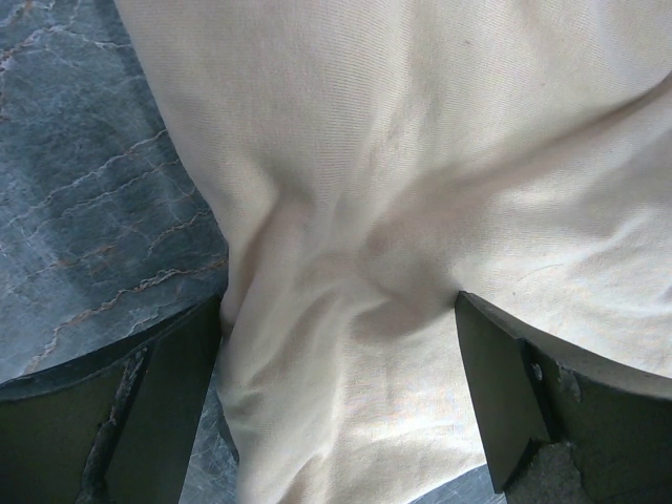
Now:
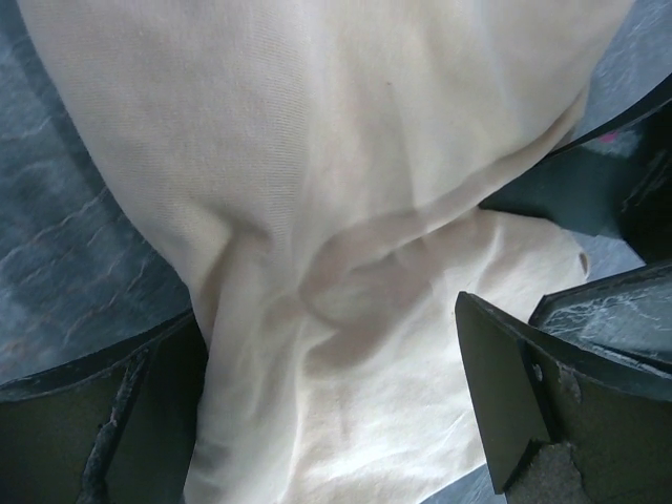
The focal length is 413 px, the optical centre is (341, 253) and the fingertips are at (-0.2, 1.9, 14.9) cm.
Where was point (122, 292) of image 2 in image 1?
[202, 213]
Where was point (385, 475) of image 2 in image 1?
[428, 444]
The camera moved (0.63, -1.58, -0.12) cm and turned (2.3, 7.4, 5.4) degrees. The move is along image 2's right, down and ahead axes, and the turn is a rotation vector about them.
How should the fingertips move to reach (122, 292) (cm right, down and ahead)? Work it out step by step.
In image 1: (202, 213)
Lens distortion: small
Corrected for the turn = (202, 213) rotated by (-2.3, -7.4, -5.4) degrees = (137, 244)
Shift in y = 244 - 292 = -48 px
Pixels from centre = 244 - 253 = -9 px
Depth = (focal length · move down - pixels from centre · move ahead) / shift = (413 · (-1.58) - (-9) · (-0.12)) / (-48) = (-652.54 - 1.08) / (-48) = -653.62 / (-48) = 13.6 cm
Right of the camera = (x - centre x) · depth / focal length = (122 - 341) · 13.6 / 413 = -7.2 cm
Down from the camera = (y - centre y) · depth / focal length = (292 - 253) · 13.6 / 413 = 1.3 cm
From the fingertips = (right, down, depth) - fingertips = (-7.2, 1.3, 13.6) - (-0.2, 1.9, 14.9) = (-7.0, -0.6, -1.3) cm
Would closing now pinch that exact spot? no
